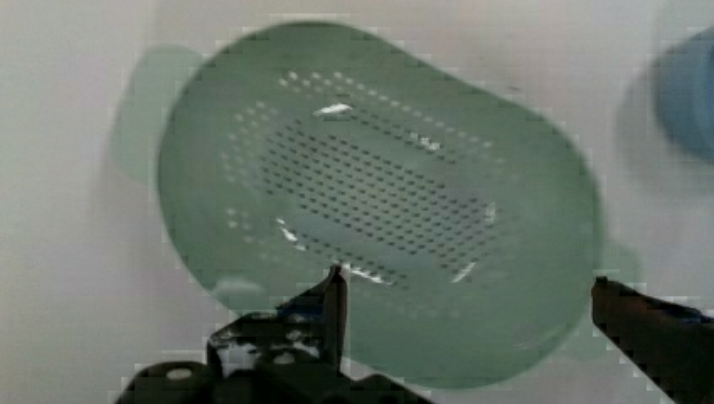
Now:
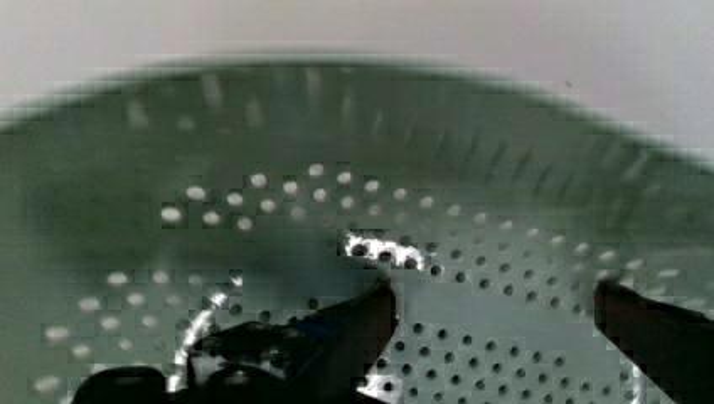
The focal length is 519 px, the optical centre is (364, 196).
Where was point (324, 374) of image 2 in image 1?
on the gripper
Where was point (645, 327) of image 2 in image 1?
on the gripper
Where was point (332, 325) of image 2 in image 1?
on the gripper
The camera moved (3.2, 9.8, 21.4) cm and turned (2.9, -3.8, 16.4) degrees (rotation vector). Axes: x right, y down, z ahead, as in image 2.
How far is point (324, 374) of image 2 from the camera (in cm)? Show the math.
In image 1: it moves with the camera, so can't triangulate
Depth by eye ≈ 10.1 cm
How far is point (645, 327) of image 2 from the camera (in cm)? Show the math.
In image 1: it moves with the camera, so can't triangulate
Depth by eye ≈ 14.0 cm
